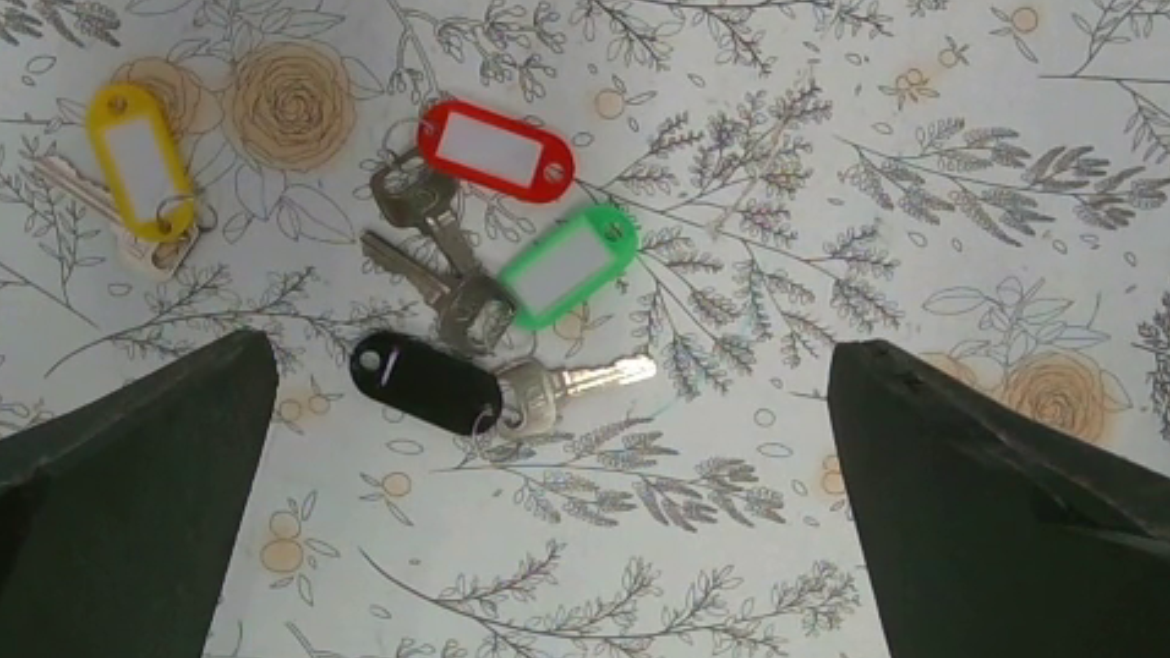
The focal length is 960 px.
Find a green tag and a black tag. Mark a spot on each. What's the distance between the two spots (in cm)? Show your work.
Green tag: pixel (591, 250), depth ≈ 29.2 cm
Black tag: pixel (409, 375), depth ≈ 29.0 cm
Offset across the image ≈ 6.7 cm
Depth offset = 29.2 − 29.0 = 0.2 cm
Total distance = √(offset across the image² + depth offset²) = √(6.7² + 0.2²) = 6.7 cm
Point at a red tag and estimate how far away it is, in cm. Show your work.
Position in the image: (507, 155)
Opposite edges: (422, 126), (572, 178)
Size in the image = √((572 − 422)² + (178 − 126)²) = 159 px
Physical size ≈ 4.8 cm
Distance = focal length × physical size / size in the image = 960 × 4.8 / 159 = 29.0 cm
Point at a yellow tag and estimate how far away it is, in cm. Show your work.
Position in the image: (133, 143)
Opposite edges: (111, 85), (171, 240)
Size in the image = √((171 − 111)² + (240 − 85)²) = 166 px
Physical size ≈ 4.9 cm
Distance = focal length × physical size / size in the image = 960 × 4.9 / 166 = 28.3 cm
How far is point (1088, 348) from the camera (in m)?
0.309
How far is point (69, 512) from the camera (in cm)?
8.9
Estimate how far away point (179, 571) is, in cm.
11.5
